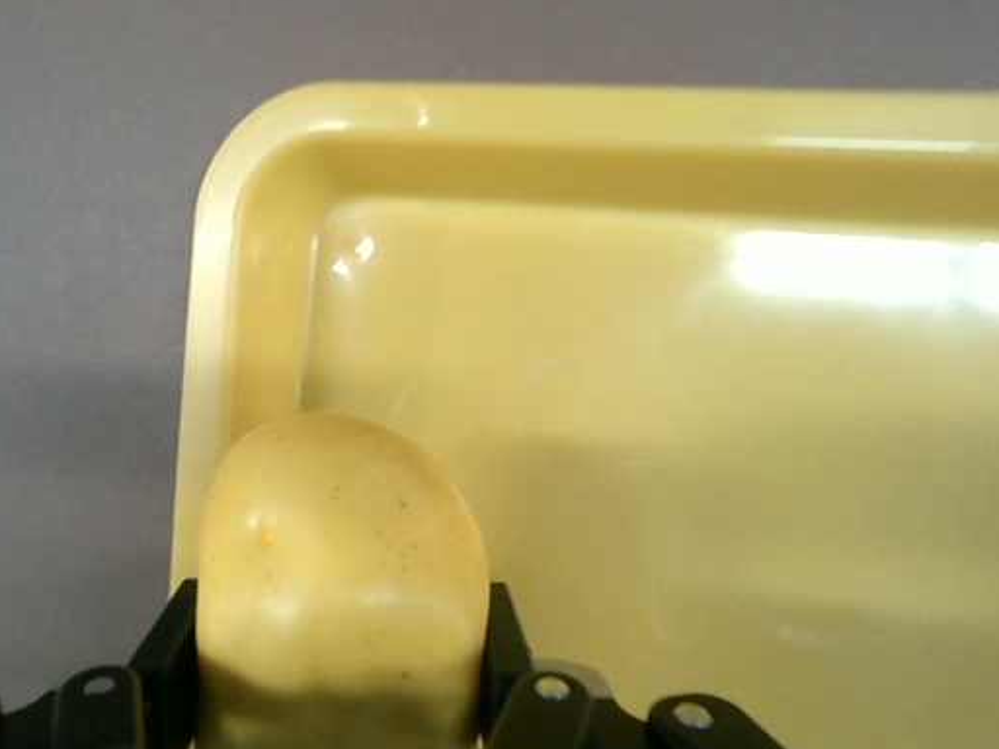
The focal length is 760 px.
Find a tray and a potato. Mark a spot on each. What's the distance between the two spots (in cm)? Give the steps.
Tray: pixel (691, 328), depth: about 21.2 cm
Potato: pixel (344, 578), depth: about 12.1 cm
Difference in the image plane: about 10.2 cm
Depth difference = 21.2 - 12.1 = 9.1 cm
Total distance = sqrt(difference in the image plane^2 + depth difference^2) = sqrt(10.2^2 + 9.1^2) = 13.7 cm
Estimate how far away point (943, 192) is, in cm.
18.7
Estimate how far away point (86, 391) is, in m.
0.249
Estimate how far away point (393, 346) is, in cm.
22.6
